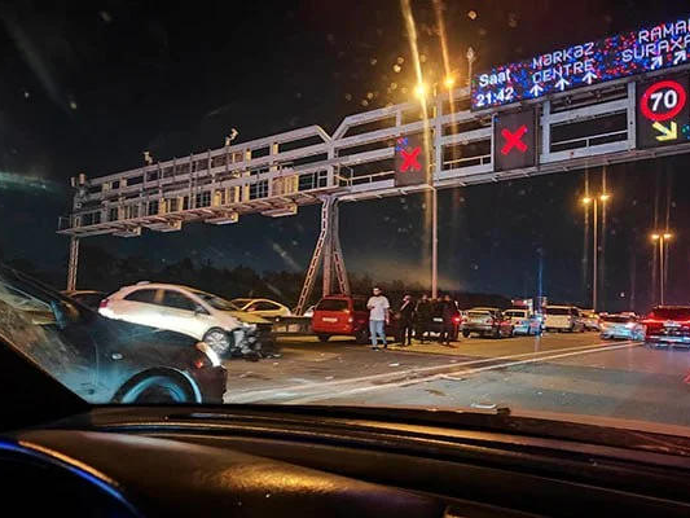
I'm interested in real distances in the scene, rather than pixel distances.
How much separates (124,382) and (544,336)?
29.6 metres

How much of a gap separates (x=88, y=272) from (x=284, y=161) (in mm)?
13522

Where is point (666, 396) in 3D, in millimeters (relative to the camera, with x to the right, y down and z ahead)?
(4840, 2078, 9495)

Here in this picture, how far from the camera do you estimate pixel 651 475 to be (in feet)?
5.93

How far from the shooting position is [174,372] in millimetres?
5579

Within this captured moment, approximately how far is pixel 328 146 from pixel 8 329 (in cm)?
2738

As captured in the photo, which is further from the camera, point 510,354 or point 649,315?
point 649,315

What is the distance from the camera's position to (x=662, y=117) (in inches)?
807

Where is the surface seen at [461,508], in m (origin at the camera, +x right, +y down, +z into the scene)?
(0.29, 0.63, 1.58)

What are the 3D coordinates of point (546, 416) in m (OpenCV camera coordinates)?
(1.04, 0.81, 3.23)

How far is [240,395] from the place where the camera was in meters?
8.98

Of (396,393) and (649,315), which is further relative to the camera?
(649,315)

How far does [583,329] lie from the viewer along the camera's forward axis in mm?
40626

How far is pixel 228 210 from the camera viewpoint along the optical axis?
111 ft

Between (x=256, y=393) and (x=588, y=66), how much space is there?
18.7 metres

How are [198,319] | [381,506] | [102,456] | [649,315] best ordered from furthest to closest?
[649,315]
[198,319]
[102,456]
[381,506]

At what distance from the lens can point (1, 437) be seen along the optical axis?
6.36 feet

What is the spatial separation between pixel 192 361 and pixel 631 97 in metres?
20.2

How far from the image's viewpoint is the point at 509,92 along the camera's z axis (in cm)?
2390

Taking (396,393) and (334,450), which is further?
(396,393)

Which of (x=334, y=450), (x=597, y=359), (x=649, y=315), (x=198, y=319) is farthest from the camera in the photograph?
(x=649, y=315)

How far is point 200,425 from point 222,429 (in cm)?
12

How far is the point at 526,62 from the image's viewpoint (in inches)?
935
